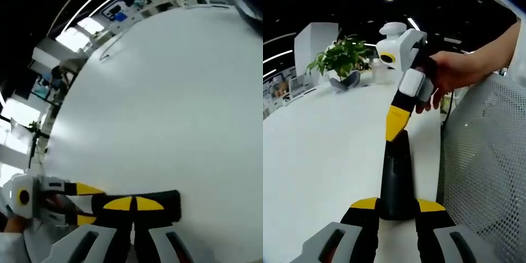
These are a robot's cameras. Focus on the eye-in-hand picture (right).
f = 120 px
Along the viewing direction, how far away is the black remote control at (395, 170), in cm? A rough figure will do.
Roughly 13 centimetres from the viewpoint.

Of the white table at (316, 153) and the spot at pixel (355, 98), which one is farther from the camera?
The spot at pixel (355, 98), by depth.

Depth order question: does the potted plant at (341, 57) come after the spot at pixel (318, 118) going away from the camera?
Yes

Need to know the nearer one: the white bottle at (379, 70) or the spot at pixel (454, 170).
The spot at pixel (454, 170) is closer.

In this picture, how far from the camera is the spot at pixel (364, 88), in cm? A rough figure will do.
It's 52 centimetres away.

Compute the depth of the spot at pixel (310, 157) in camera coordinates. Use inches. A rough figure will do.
7 inches, roughly.

